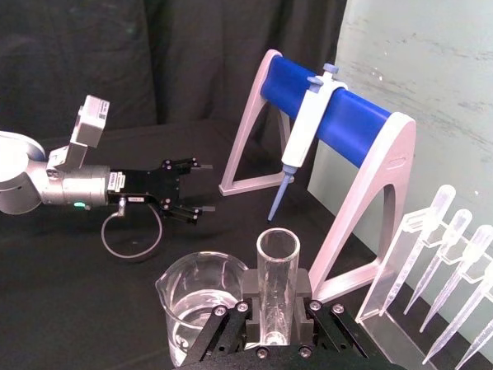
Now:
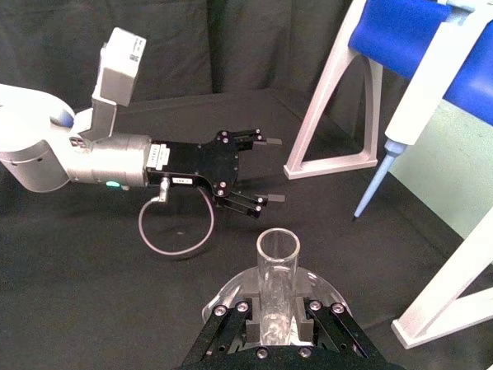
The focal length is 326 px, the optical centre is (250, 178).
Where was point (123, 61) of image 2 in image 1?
[95, 118]
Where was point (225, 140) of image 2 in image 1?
[168, 167]
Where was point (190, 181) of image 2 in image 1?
[142, 199]
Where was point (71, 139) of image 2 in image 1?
[47, 171]
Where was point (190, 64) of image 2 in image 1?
[136, 100]
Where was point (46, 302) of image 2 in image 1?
[23, 304]
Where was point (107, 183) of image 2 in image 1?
[75, 204]
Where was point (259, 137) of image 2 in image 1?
[195, 163]
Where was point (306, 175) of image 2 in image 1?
[237, 192]
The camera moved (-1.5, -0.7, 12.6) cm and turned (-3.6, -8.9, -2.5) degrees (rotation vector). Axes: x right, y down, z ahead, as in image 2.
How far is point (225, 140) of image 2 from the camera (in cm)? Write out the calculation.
In image 1: (168, 167)
Lens distortion: small
With the camera's turn undone = (168, 167) rotated by (3.6, 8.9, 2.5) degrees = (221, 145)
Disparity in y = 145 - 140 = 5 px, too small to triangulate
Depth ≈ 37.4 cm
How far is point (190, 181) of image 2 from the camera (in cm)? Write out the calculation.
In image 1: (142, 199)
Lens distortion: small
With the camera's turn undone = (142, 199) rotated by (3.6, 8.9, 2.5) degrees = (196, 175)
Disparity in x = 196 - 190 = 6 px, too small to triangulate
Depth ≈ 35.1 cm
